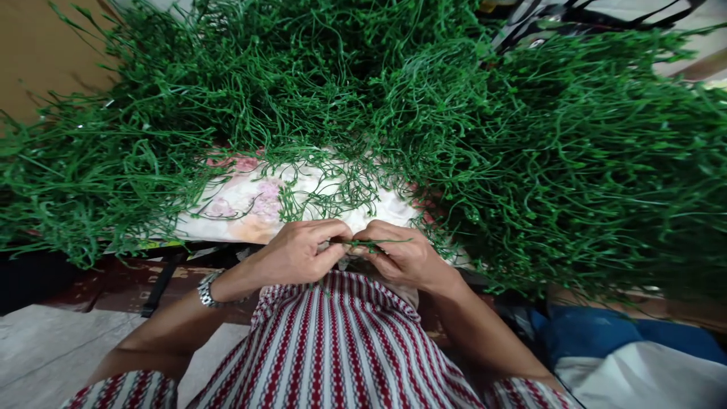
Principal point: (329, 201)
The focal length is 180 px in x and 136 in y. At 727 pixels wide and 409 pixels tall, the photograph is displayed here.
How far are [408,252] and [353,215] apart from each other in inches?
5.33

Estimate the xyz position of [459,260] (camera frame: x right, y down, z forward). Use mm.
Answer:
(190, 115, 263)

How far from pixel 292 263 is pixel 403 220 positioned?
204mm

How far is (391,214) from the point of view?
29.5cm

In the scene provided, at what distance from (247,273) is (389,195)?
0.819 ft

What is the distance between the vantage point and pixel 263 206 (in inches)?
11.76

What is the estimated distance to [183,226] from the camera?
281mm

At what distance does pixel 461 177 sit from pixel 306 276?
24.3 centimetres

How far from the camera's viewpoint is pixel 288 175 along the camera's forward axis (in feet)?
1.062

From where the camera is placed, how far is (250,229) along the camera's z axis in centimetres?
28.0

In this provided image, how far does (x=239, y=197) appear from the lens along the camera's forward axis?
302 mm

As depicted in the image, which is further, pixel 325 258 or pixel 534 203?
pixel 534 203

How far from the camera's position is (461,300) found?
184mm

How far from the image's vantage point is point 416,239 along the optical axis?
0.175m

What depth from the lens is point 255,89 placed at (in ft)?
0.893

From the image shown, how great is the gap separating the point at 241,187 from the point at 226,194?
0.093ft

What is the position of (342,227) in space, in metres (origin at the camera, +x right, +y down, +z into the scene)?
(0.012, 0.034, 0.176)

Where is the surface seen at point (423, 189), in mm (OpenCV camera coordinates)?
(156, -27, 301)

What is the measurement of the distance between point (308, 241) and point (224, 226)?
19.3 cm
